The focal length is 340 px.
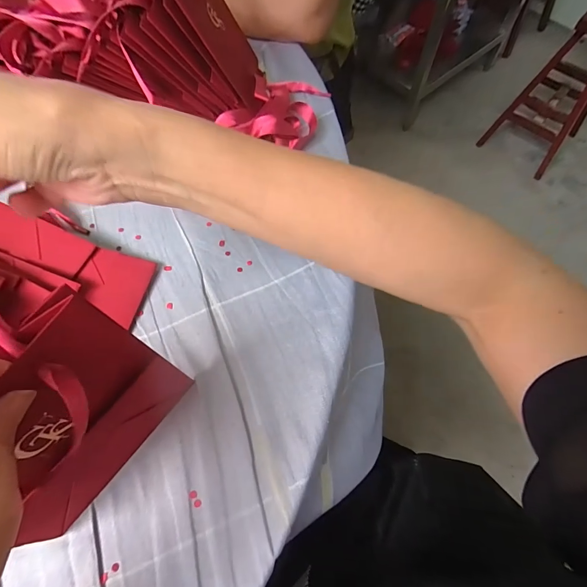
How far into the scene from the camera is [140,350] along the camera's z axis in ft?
0.753

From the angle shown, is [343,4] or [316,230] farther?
[343,4]

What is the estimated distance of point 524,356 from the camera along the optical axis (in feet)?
0.545

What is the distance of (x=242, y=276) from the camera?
0.335m

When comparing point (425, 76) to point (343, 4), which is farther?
point (425, 76)

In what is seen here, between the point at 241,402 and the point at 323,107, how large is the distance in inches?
14.63

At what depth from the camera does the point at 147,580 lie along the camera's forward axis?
232 mm

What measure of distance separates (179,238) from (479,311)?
0.285 meters

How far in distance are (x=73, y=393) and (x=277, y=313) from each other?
0.575ft

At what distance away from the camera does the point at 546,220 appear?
140.0 centimetres

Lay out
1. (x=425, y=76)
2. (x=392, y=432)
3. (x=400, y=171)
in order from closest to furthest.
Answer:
(x=392, y=432)
(x=425, y=76)
(x=400, y=171)

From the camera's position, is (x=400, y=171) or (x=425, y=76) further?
(x=400, y=171)

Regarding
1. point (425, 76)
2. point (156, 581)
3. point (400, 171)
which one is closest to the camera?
point (156, 581)

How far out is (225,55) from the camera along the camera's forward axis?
0.377 meters

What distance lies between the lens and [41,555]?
0.778 ft

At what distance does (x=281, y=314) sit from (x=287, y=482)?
5.51 inches

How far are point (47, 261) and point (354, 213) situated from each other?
0.301 meters

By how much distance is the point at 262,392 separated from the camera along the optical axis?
0.935 feet

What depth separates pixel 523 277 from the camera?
0.175 meters

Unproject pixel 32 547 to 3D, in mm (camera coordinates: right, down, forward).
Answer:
(-185, 181, 237)

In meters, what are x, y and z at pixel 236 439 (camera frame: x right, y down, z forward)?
(-0.046, 0.119, 0.269)

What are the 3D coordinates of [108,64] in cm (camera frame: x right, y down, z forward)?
(-18.7, -23.0, 35.2)

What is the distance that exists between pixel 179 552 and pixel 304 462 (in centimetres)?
10.7
